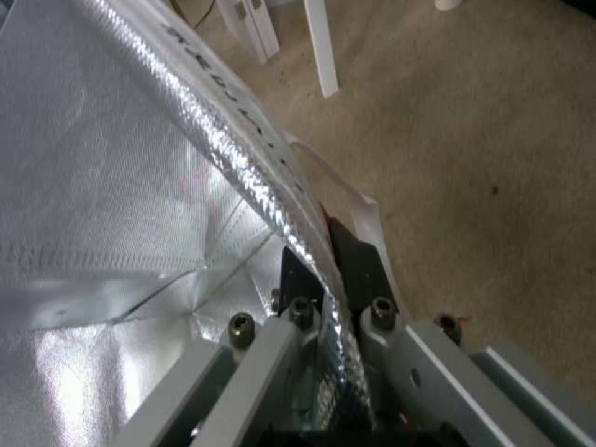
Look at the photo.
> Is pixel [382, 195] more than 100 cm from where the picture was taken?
no
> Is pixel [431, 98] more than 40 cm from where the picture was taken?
yes
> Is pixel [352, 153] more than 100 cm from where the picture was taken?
no
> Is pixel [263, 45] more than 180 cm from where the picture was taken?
no
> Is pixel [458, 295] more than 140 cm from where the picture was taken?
no
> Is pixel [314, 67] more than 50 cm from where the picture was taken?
yes
